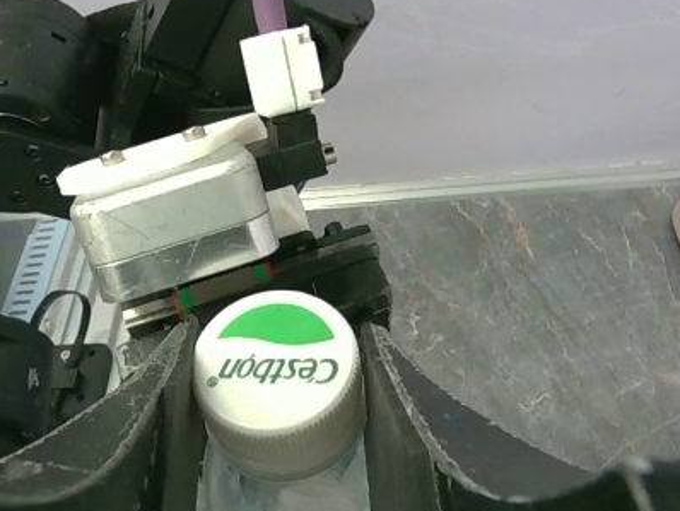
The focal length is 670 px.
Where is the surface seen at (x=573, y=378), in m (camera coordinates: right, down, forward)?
(0.168, 0.089, 0.495)

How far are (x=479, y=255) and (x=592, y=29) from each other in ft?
0.68

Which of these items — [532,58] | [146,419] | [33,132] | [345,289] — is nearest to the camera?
[146,419]

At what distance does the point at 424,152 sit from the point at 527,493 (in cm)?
61.8

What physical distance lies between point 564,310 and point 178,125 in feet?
1.27

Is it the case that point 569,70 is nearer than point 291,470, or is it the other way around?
point 291,470

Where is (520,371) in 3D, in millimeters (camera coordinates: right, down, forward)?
(132, 85, 502)

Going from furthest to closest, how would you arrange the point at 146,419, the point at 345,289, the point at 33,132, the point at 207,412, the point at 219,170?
1. the point at 33,132
2. the point at 345,289
3. the point at 219,170
4. the point at 207,412
5. the point at 146,419

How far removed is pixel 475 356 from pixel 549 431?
0.07 m

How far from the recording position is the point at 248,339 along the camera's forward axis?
0.13 meters

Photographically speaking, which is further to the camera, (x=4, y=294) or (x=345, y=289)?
(x=4, y=294)

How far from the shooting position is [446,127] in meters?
0.64

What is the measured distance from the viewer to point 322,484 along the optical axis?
0.13m

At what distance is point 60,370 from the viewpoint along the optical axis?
0.51 m

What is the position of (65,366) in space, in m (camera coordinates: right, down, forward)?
(-0.218, 0.088, 0.517)

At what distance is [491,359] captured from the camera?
51.1 centimetres

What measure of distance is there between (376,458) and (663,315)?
46.9cm

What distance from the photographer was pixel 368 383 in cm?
12.5

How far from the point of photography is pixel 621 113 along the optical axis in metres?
0.63

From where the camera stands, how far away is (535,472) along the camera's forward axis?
0.07 m

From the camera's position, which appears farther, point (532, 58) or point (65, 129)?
point (532, 58)

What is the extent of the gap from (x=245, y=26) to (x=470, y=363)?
1.181 feet

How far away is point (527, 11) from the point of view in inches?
21.55
